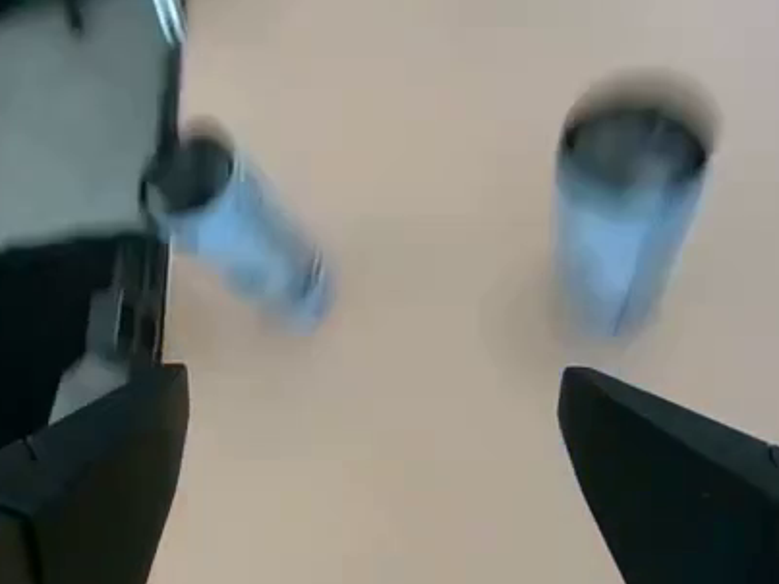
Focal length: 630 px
- Along the hand's own axes, what displacement gets it to the silver beverage can at (634, 140), in cm? Return JSON. Count left and up and forward as positive.
- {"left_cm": -11.4, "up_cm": 2.2, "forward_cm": 15.8}
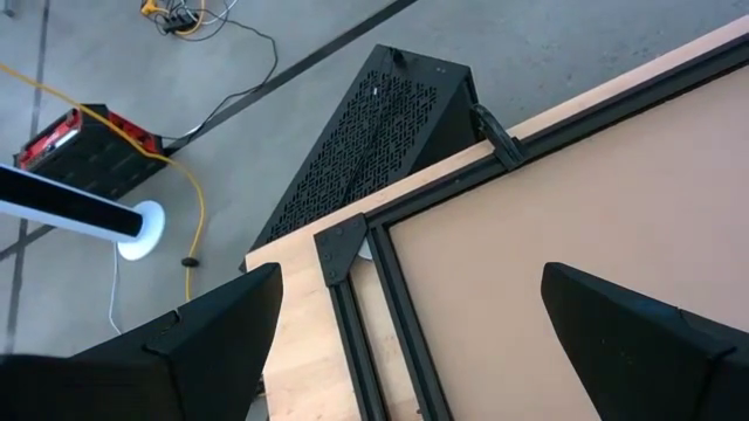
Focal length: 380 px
- Along the hand's own axes, what displacement gets it to the black frame rail at (727, 59), in cm? Return JSON. Use signs: + is left and up and forward.
- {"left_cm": -27.9, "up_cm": 7.0, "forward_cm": 24.1}
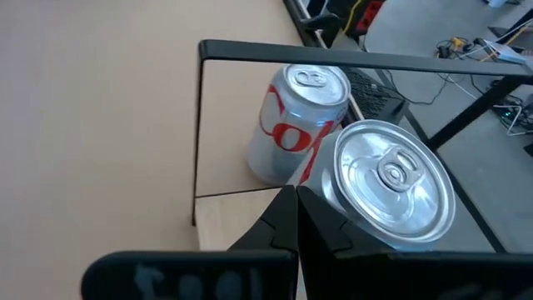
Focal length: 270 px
- Along the hand's own axes, what displacement gets it to the silver beverage can at (304, 107), in cm? Return JSON. Count left and up and forward as positive.
- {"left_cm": -1.3, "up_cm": 1.6, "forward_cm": 9.9}
